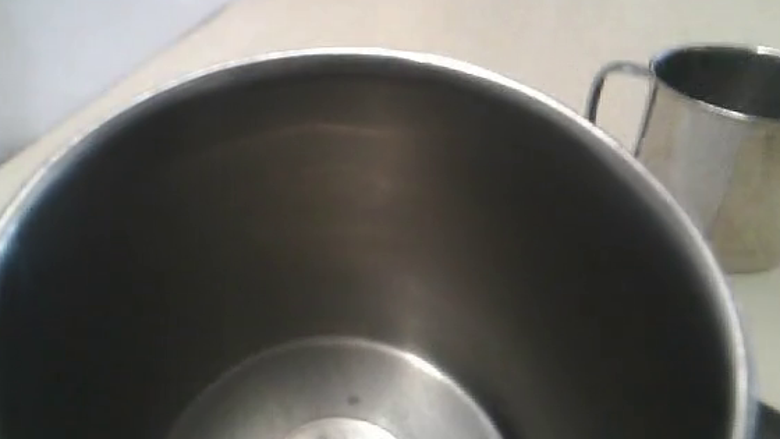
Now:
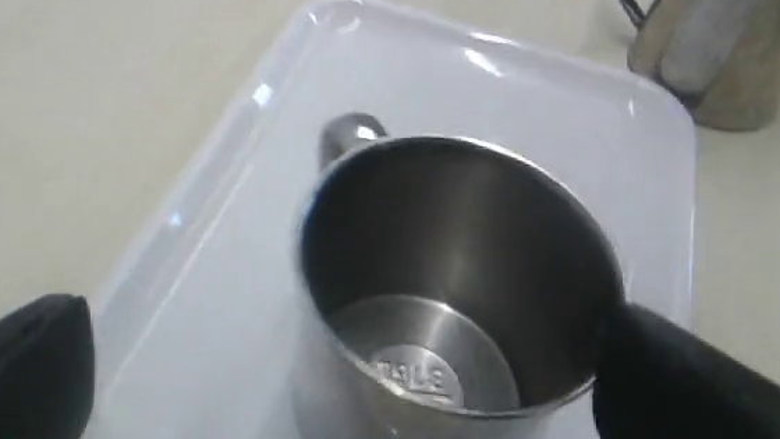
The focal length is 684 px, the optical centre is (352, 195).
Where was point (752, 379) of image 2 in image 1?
on the gripper
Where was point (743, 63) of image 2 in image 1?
[738, 208]
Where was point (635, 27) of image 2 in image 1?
hidden
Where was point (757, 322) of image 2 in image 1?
out of view
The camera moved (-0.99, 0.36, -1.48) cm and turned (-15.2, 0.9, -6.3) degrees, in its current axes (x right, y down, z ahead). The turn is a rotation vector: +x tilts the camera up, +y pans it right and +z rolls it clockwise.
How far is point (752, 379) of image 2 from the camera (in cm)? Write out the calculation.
Match in image 1: it moves with the camera, so can't triangulate
Estimated depth ~ 9.0 cm
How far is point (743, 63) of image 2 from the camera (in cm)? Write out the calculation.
Match in image 1: (738, 208)
Lens distortion: small
Without the rotation = (738, 208) rotated by (15.2, -0.9, 6.3) degrees = (739, 67)
Shift in x = 739 - 743 = -4 px, too small to triangulate
Estimated depth ~ 30.3 cm
